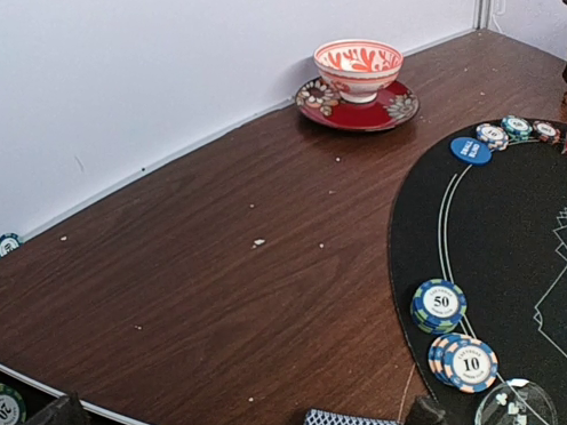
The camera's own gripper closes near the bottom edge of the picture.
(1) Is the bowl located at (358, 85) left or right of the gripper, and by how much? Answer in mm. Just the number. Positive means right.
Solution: +136
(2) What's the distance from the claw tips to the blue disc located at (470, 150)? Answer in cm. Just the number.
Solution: 40.0
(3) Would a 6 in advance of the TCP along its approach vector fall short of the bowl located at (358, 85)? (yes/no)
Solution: Yes.
